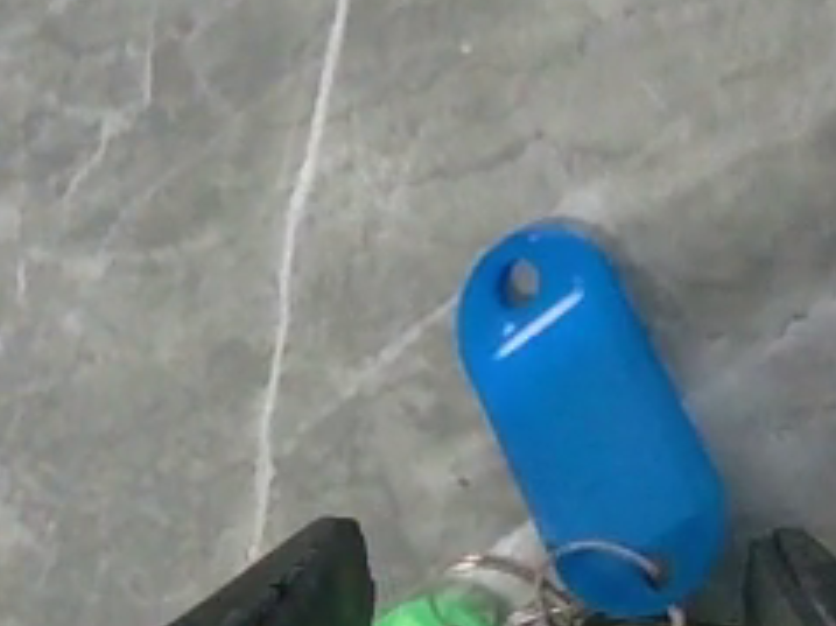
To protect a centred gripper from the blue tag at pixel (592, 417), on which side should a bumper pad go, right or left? Right.
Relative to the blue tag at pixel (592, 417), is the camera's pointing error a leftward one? Yes.
